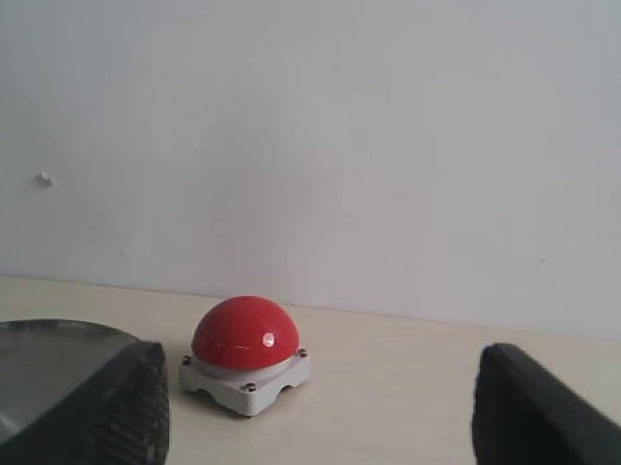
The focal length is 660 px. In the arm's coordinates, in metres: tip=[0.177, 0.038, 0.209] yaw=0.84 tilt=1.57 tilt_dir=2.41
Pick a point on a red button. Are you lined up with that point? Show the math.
Red button: pixel (245, 333)
Spot straight below the gripper: below the image
Error right in the image: about -0.055 m
Error up in the image: about 0.356 m
Image right, in the arm's axes = (cos(yaw), sin(yaw)) = (cos(0.84), sin(0.84)) = (0.667, 0.745)
Image up, in the arm's axes = (-sin(yaw), cos(yaw)) = (-0.745, 0.667)
Move = error right * image right + error up * image up = -0.055 * (0.667, 0.745) + 0.356 * (-0.745, 0.667) = (-0.302, 0.196) m
New position = tip + move = (0.177, 0.038) + (-0.302, 0.196) = (-0.125, 0.234) m
Distance to move = sqrt((-0.302)^2 + 0.196^2) = 0.360 m
Lined up (within 0.02 m)? 0.360 >= 0.02, so no
